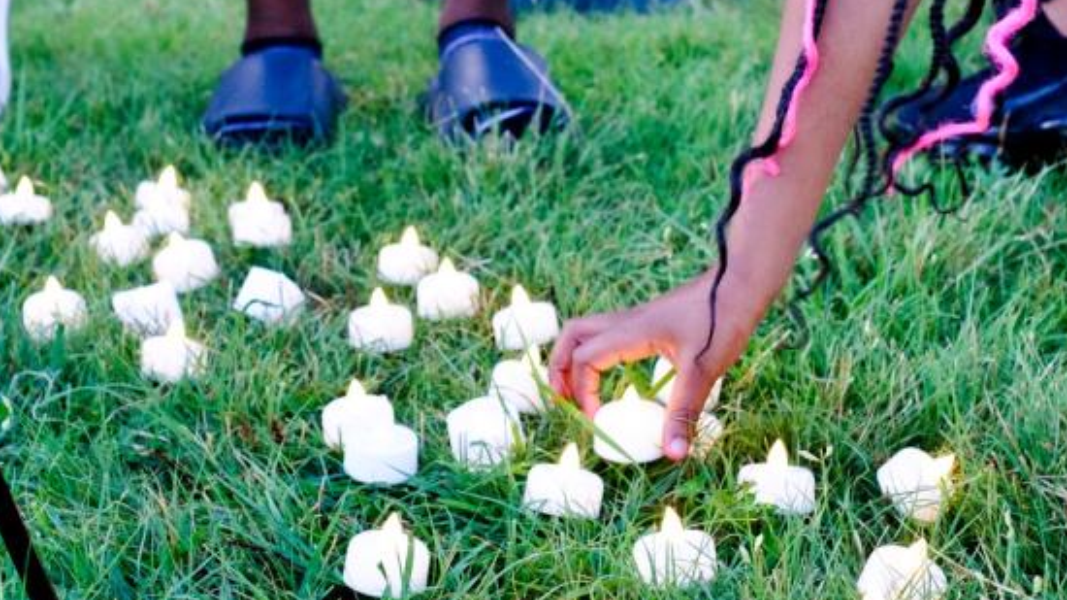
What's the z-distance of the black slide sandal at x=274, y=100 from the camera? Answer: 184.8cm
